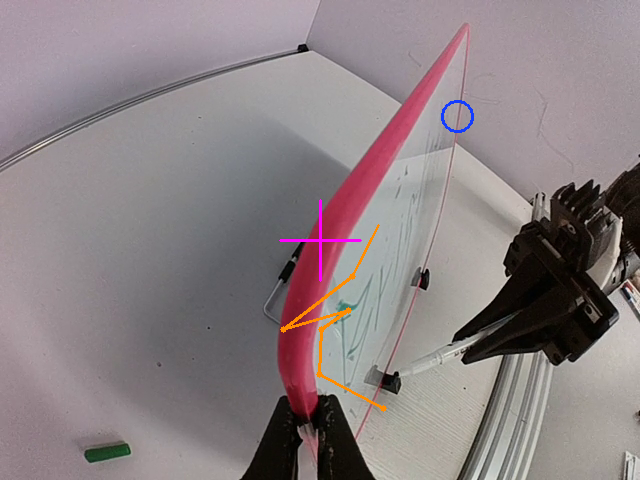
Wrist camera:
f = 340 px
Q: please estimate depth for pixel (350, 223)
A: 68 millimeters
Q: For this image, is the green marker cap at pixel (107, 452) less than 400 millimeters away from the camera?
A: yes
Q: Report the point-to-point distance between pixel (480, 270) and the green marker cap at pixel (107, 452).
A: 553 millimeters
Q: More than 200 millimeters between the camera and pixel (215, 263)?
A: yes
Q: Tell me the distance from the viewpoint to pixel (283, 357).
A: 65 millimeters
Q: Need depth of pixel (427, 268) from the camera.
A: 472 millimeters
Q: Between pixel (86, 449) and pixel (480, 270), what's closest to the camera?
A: pixel (86, 449)
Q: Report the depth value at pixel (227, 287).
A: 364 millimeters
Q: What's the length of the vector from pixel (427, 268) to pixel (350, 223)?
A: 437 millimeters
